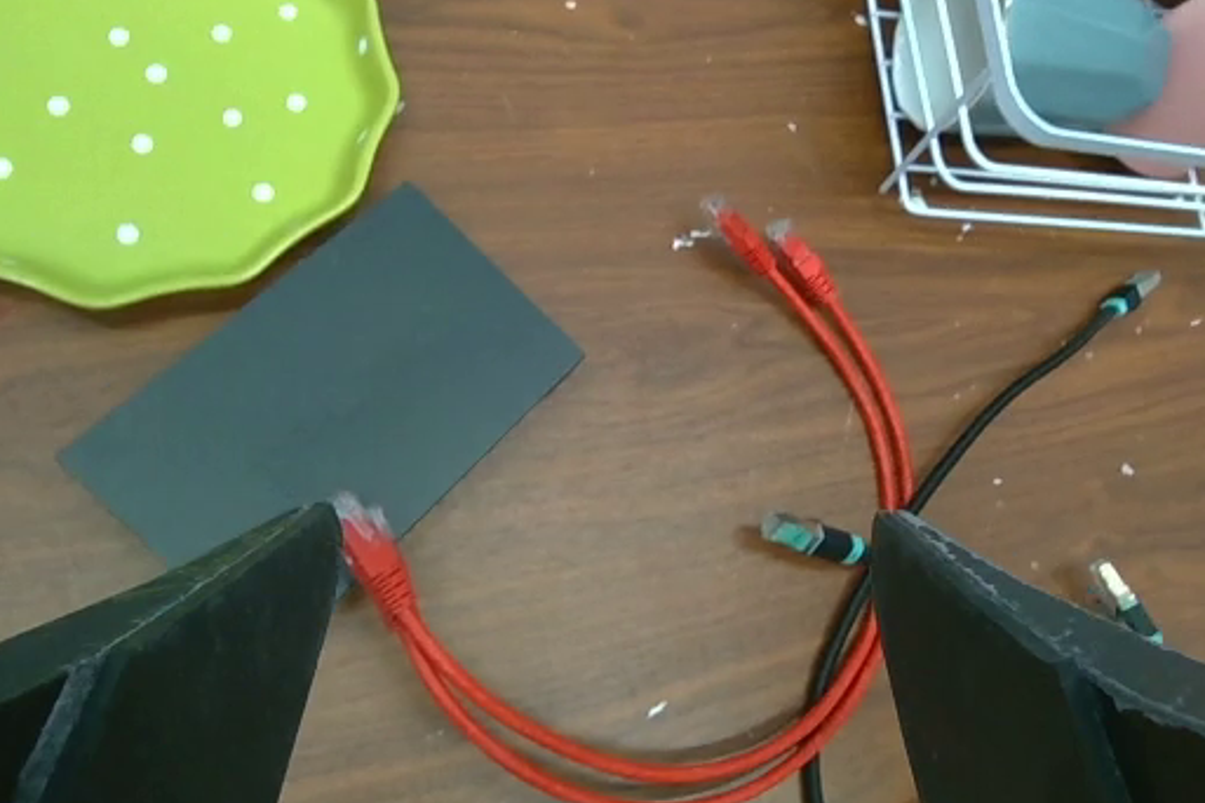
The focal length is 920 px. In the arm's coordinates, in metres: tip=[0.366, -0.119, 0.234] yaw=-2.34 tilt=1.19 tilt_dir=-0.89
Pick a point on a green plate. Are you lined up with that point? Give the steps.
Green plate: pixel (144, 88)
Where the gripper would land, going straight down: (457, 621)
Offset right in the image ≈ -0.136 m
Offset up in the image ≈ 0.197 m
Image right, in the arm's axes = (cos(yaw), sin(yaw)) = (cos(-2.34), sin(-2.34)) = (-0.696, -0.718)
Image up, in the arm's axes = (-sin(yaw), cos(yaw)) = (0.718, -0.696)
Move = offset right × image right + offset up × image up = -0.136 × (-0.696, -0.718) + 0.197 × (0.718, -0.696) = (0.236, -0.039) m
New position = tip + move = (0.366, -0.119) + (0.236, -0.039) = (0.602, -0.158) m
Distance to move = √(0.236² + (-0.039)²) = 0.239 m
Lined up (within 0.02 m)? 0.239 ≥ 0.02, so no
